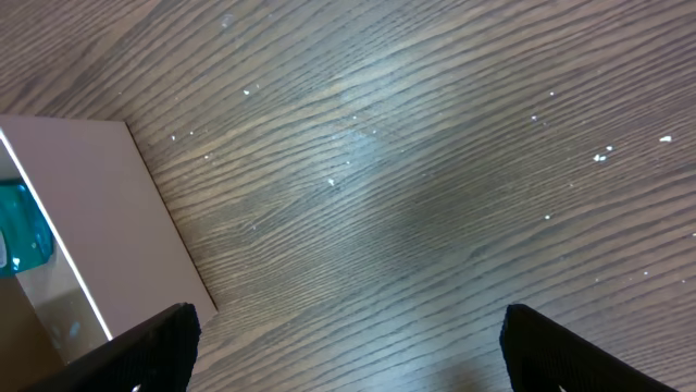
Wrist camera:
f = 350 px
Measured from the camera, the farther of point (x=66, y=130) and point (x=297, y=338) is point (x=297, y=338).
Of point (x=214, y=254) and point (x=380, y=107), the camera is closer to point (x=380, y=107).
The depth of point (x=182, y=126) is 0.30 meters.
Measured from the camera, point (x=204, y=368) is 0.33 meters away.
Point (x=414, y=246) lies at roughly 0.28 meters from the camera.
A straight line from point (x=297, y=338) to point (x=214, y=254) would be 0.10 meters long.
